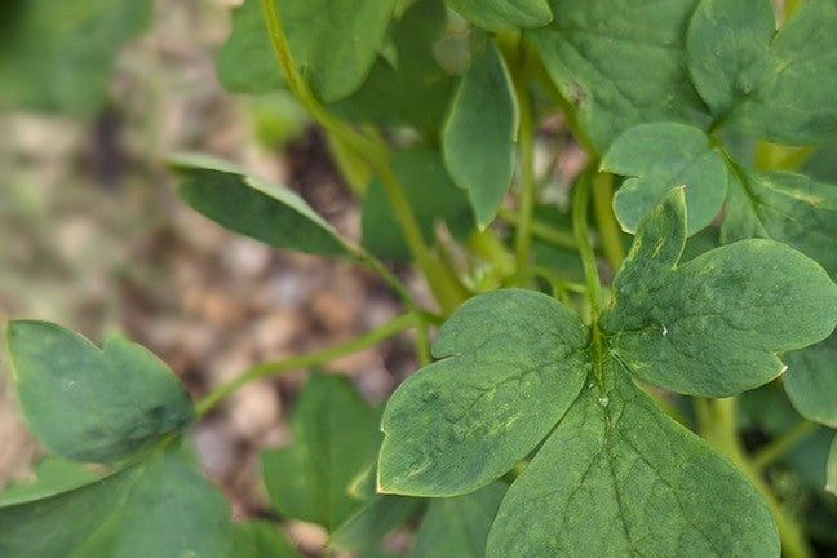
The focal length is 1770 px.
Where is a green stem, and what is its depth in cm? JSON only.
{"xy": [313, 357], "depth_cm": 24.3}
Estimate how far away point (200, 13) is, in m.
0.471
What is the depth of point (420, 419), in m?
0.201
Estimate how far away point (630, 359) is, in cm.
20.6
